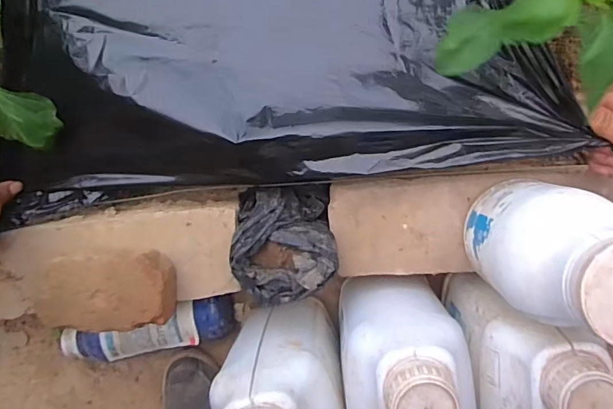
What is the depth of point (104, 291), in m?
0.50
